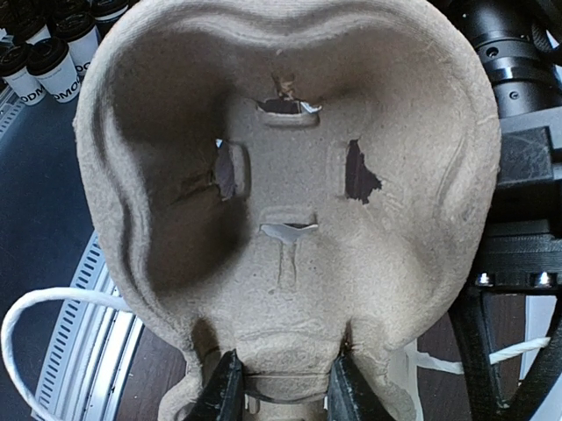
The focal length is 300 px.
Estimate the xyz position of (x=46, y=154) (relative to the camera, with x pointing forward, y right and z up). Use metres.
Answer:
(0.409, -0.430, 0.097)

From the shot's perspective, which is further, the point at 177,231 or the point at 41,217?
the point at 41,217

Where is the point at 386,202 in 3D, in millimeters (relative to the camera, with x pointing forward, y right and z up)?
(89, 31, 2)

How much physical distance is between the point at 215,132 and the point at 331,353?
0.256ft

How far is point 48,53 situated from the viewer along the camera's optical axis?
0.351m

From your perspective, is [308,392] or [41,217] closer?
[308,392]

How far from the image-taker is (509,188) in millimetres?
67

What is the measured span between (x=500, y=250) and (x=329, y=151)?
0.066 metres

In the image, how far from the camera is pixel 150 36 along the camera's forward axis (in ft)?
0.177

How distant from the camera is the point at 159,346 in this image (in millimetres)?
345

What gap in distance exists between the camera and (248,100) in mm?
89

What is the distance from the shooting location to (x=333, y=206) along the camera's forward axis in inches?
4.05

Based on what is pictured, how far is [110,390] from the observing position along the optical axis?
303mm

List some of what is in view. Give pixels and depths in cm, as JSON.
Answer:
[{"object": "carrier", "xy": [290, 175], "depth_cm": 10.2}]

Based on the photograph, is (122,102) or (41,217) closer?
(122,102)

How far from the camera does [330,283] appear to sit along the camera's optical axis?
9.2 centimetres

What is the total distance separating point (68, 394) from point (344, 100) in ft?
1.563

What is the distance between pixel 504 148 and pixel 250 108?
3.08 inches
